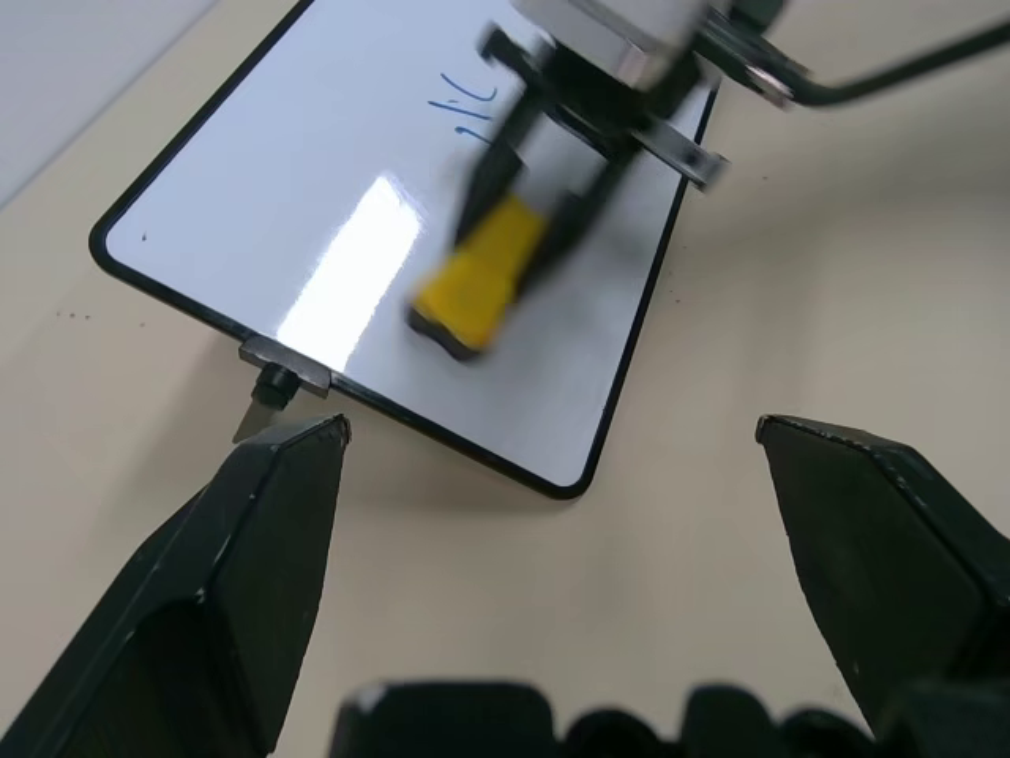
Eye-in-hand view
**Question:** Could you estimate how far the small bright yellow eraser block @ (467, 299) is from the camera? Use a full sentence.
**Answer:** The range from the camera to the small bright yellow eraser block @ (467, 299) is 19.8 cm.

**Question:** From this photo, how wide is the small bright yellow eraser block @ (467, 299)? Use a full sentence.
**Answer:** The small bright yellow eraser block @ (467, 299) has a width of 2.4 cm.

